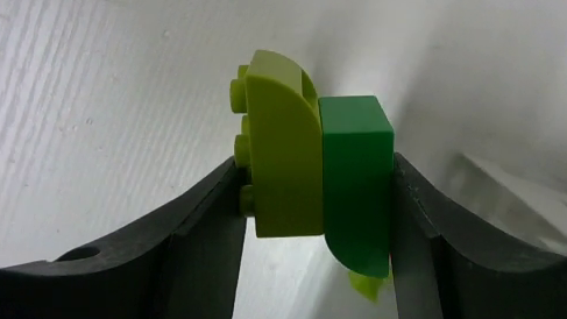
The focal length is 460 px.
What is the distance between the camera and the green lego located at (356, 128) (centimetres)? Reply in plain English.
The green lego located at (356, 128) sits 12.4 cm from the camera.

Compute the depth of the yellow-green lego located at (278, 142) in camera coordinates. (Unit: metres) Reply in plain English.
The yellow-green lego located at (278, 142) sits 0.121 m from the camera.

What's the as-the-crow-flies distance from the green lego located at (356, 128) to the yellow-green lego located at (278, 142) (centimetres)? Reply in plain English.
The segment joining the green lego located at (356, 128) and the yellow-green lego located at (278, 142) has a length of 2.1 cm.

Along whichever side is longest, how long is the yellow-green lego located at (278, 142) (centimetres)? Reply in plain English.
Based on the photo, the length of the yellow-green lego located at (278, 142) is estimated at 5.2 cm.

